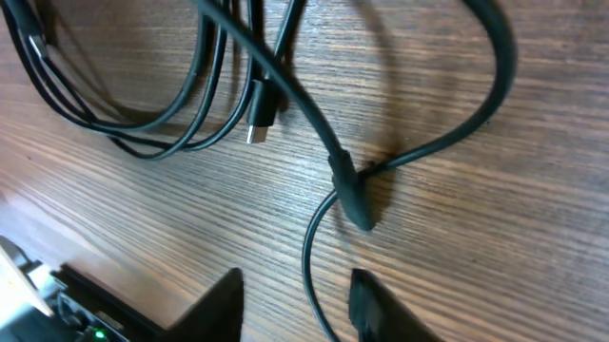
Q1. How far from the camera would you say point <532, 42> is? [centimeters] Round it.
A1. Maybe 7 cm.

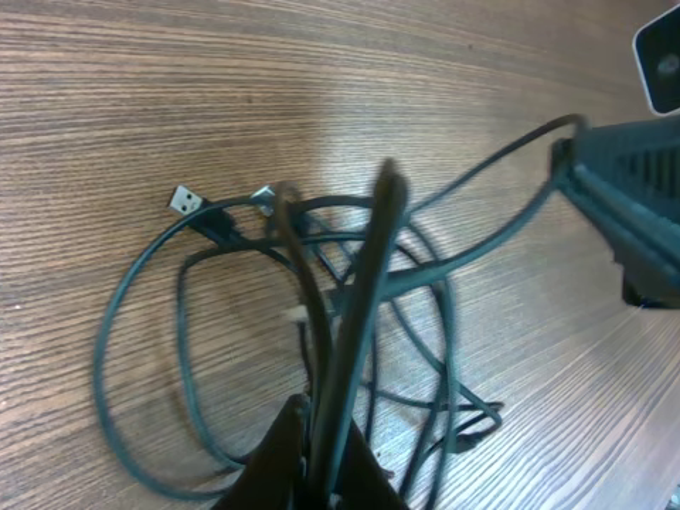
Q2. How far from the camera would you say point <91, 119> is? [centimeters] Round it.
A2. Maybe 17 cm.

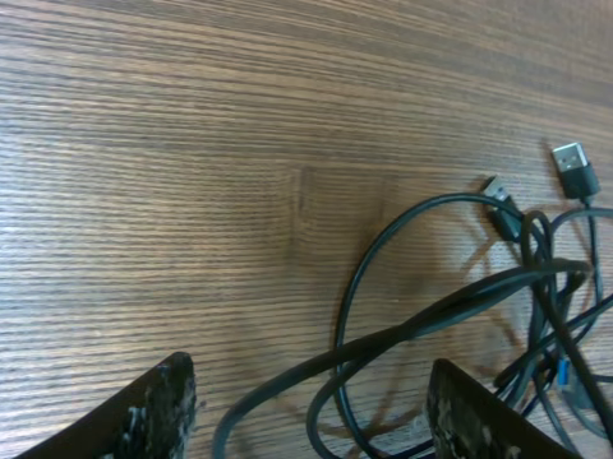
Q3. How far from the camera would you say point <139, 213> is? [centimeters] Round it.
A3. Maybe 14 cm.

